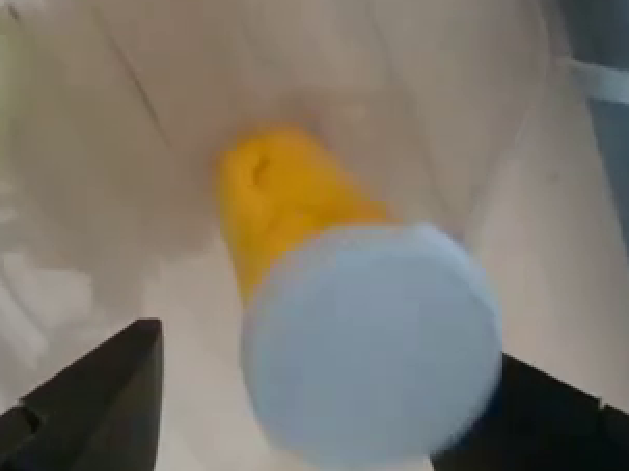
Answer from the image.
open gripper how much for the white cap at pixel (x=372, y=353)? about 1.1 inches
